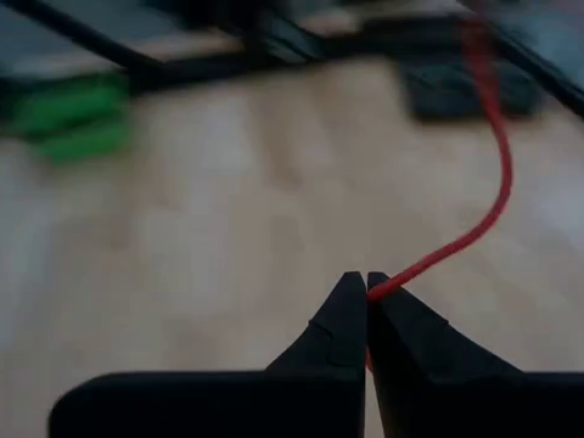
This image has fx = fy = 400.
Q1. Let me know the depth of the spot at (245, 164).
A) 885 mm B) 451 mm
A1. B

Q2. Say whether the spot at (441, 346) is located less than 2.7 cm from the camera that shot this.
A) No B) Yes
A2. A

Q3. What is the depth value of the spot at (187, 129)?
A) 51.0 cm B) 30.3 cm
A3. A

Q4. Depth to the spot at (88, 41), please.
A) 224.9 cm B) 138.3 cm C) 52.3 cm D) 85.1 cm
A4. C

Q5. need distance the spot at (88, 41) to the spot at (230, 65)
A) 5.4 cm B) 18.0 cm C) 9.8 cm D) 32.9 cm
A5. B

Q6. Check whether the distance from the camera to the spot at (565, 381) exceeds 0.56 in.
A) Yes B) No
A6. A

